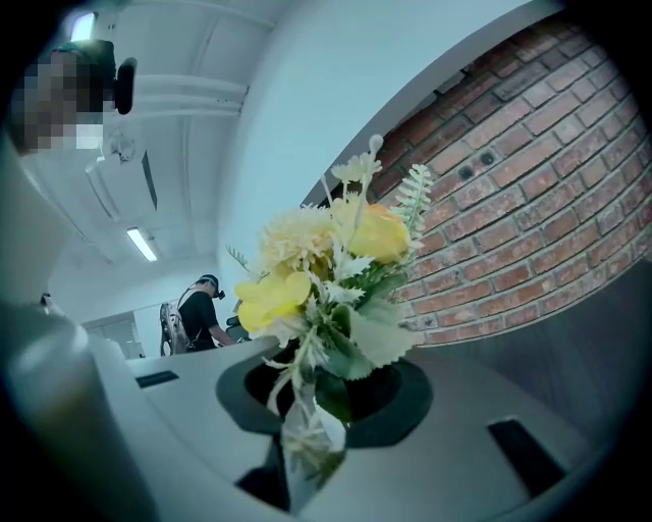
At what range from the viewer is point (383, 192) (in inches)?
18.65

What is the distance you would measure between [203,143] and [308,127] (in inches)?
72.69

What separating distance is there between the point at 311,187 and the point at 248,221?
0.78 m

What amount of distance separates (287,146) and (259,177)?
1.132ft

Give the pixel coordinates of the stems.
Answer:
(303, 433)

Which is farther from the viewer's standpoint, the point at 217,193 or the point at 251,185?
the point at 217,193

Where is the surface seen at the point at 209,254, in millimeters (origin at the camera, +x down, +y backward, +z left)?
(-81, -3428, 3014)

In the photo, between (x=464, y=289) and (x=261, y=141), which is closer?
(x=464, y=289)

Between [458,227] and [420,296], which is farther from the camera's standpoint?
[420,296]

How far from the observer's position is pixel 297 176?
56.3 cm

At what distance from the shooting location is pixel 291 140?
554 mm

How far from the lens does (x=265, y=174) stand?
766 mm

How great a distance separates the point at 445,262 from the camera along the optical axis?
37.7 cm

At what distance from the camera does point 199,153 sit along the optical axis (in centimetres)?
137.4

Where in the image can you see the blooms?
[335,255]

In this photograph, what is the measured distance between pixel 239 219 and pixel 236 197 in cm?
21.6

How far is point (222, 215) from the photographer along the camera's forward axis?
74.60 inches

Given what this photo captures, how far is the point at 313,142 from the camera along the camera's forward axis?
18.56 inches

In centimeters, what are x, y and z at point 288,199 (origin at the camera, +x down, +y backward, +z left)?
(-25.3, -63.4, 16.1)
